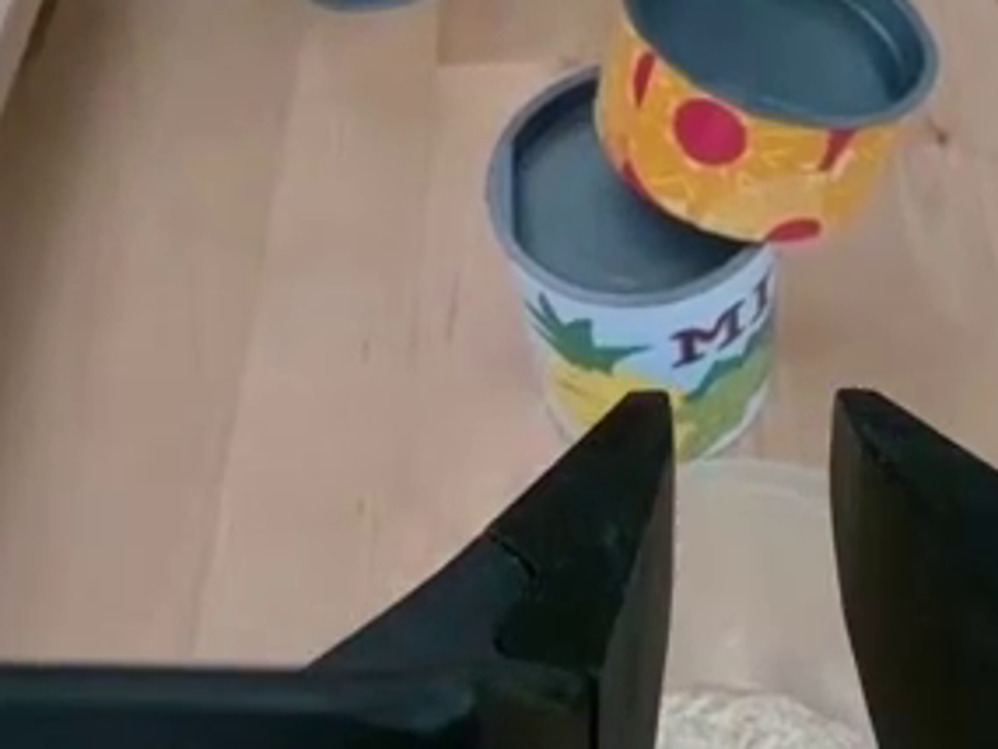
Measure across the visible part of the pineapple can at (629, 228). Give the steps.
Actual size ≈ 9.9 cm
Edges: (584, 71), (696, 458)
Apparent size = √((696 − 584)² + (458 − 71)²) = 403 px
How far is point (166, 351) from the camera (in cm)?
31.8
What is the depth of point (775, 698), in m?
0.256
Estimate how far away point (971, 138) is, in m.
0.347
